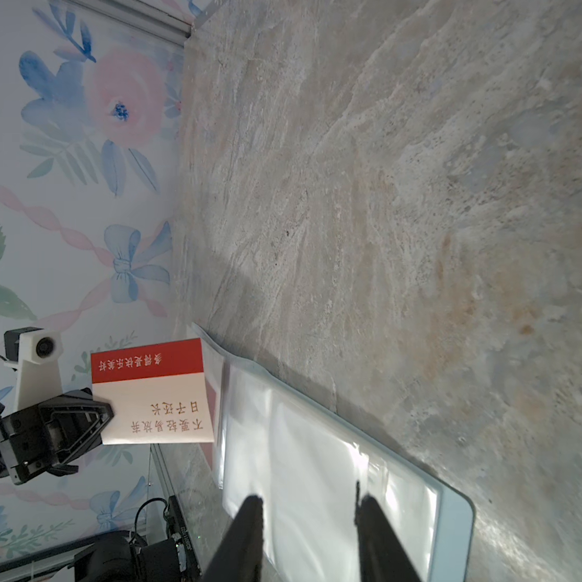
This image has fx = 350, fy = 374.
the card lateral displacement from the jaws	16.3 centimetres to the left
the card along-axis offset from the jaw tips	21.7 centimetres
